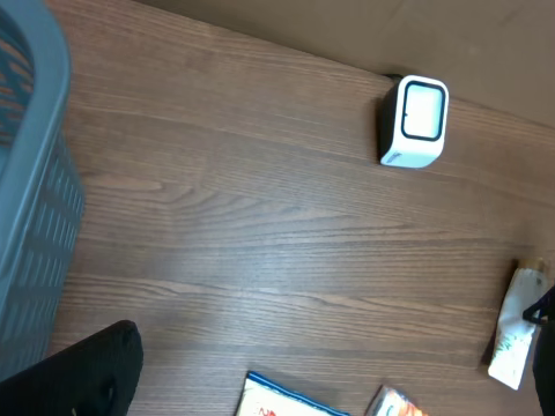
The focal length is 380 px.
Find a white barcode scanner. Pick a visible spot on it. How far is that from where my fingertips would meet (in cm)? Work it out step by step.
Where the fingertips would meet: at (327, 341), depth ~ 9.5 cm
White barcode scanner: at (413, 116), depth ~ 55.5 cm
Forward = object depth - fingertip depth = 55.5 - 9.5 = 46.0 cm
Right of the fingertips ~ 12.2 cm
Down from the fingertips ~ -17.1 cm
Total distance = sqrt(forward**2 + right**2 + down**2) = sqrt(46.0**2 + 12.2**2 + (-17.1)**2) = 50.6 cm
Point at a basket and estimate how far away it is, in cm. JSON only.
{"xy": [20, 179], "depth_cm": 20.1}
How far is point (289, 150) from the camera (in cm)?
55.3
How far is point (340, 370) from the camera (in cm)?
51.6
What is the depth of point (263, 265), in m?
0.506
